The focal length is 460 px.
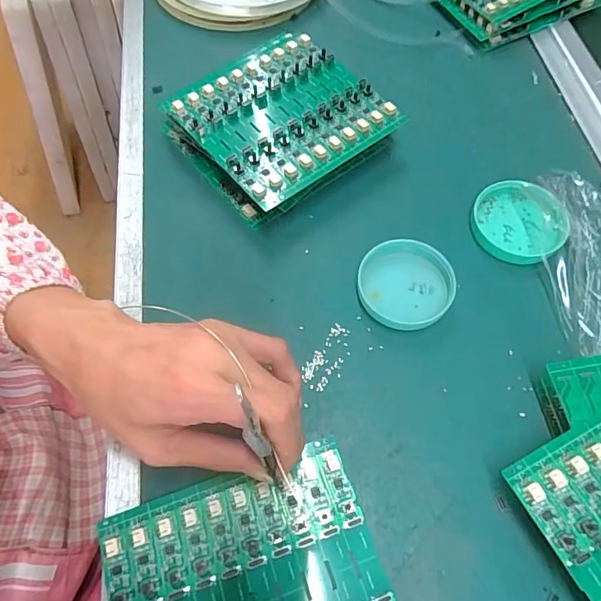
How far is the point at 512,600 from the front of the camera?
0.243 metres

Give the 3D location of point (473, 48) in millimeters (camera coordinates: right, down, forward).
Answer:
(163, -237, 436)

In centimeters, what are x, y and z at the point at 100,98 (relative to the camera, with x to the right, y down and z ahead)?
(-45.0, -45.3, 104.2)

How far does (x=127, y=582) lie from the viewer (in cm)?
24.3

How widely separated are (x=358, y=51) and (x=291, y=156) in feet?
0.577

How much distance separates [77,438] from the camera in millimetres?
408

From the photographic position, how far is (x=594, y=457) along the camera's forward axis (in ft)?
0.806

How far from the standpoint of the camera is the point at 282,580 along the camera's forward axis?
0.806ft

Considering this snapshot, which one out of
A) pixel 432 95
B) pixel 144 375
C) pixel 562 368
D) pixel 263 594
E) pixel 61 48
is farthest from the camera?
pixel 61 48

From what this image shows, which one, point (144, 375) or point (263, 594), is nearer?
point (144, 375)

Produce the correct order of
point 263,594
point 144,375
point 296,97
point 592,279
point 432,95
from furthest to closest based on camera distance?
point 432,95
point 296,97
point 592,279
point 263,594
point 144,375

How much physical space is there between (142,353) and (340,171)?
0.224 metres

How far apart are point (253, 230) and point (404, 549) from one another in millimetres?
231

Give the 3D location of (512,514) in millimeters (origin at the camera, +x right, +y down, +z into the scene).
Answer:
(119, 120, 261)

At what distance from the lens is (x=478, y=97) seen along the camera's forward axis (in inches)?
16.06

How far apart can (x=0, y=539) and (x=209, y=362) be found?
23.1 cm

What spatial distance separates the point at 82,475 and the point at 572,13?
24.50 inches

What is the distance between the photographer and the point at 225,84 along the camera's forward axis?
37.1cm

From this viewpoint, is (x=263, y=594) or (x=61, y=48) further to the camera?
(x=61, y=48)

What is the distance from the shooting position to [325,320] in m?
0.315

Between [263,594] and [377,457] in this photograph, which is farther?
[377,457]

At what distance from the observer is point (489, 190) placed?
0.354 metres

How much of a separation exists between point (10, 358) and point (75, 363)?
0.256 ft
